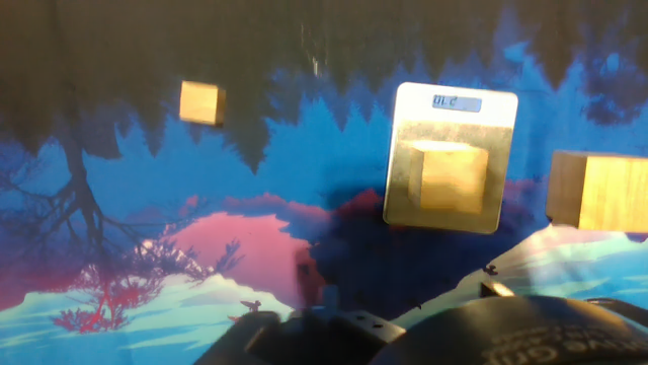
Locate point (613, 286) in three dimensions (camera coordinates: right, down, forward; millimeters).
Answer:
(271, 98, 440)

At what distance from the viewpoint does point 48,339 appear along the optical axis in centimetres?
43.8

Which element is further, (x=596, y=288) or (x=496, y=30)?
(x=596, y=288)

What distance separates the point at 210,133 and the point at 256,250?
0.116 meters

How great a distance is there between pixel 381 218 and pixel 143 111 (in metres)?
0.235

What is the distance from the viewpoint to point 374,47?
15.86 inches

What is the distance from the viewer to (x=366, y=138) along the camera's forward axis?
16.30 inches

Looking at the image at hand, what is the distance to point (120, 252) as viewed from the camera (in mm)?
426

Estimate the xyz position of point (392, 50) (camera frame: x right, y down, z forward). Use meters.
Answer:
(0.054, -0.118, 0.404)

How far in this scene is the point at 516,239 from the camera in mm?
431

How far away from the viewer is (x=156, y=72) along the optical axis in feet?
1.321

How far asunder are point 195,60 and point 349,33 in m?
0.137

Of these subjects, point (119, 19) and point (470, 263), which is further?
point (470, 263)

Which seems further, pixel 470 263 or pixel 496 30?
pixel 470 263

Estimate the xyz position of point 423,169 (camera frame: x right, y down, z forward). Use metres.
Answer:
(0.072, -0.011, 0.351)

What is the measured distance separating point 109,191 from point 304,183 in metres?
0.176

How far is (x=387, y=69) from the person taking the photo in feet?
1.331

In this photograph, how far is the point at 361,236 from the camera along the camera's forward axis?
42.8cm

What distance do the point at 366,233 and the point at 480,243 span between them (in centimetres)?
10.8

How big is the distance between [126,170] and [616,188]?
415 millimetres

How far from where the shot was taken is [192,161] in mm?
414
